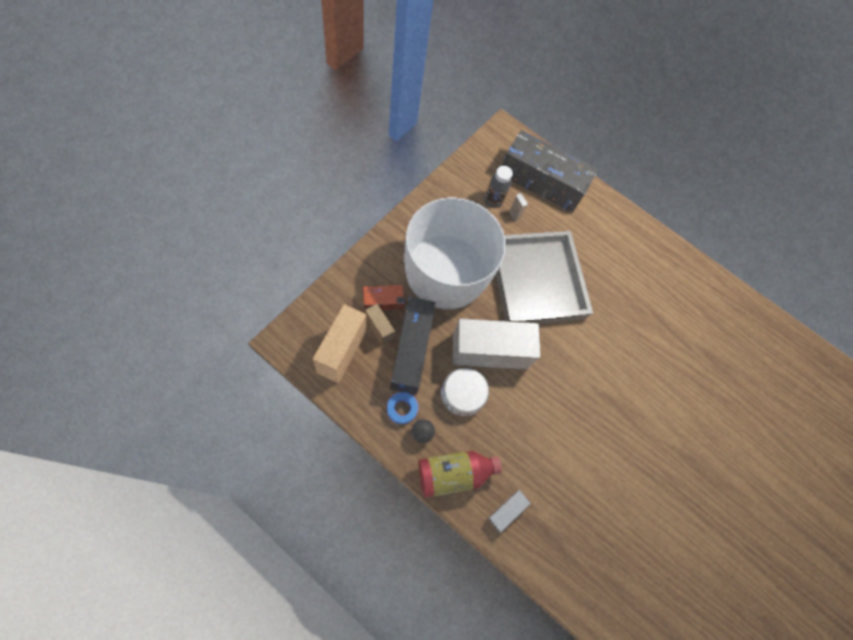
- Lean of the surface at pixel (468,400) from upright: 90°
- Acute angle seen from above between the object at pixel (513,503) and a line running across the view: 39°
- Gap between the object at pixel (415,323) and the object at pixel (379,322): 1.4cm
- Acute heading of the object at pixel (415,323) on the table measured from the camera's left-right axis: 80°
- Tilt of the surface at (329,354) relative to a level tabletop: 0°
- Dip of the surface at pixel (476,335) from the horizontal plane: 0°
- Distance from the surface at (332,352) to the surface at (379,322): 11.8cm
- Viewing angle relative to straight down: 23°
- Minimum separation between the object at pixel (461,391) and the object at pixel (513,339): 1.4cm
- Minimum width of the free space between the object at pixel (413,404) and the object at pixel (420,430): 0.8cm
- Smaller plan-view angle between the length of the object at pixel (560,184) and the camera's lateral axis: 29°
